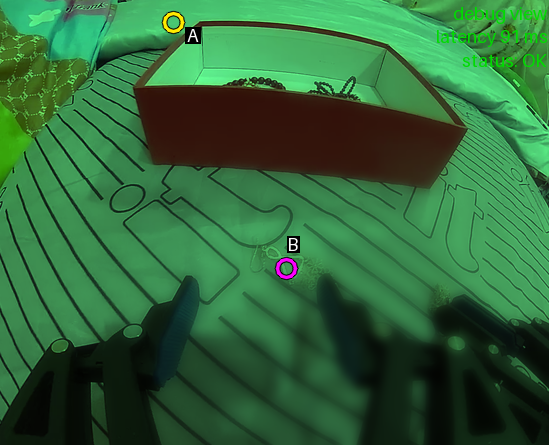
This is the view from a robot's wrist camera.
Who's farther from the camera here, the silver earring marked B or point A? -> point A
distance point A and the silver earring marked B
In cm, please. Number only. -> 40.4
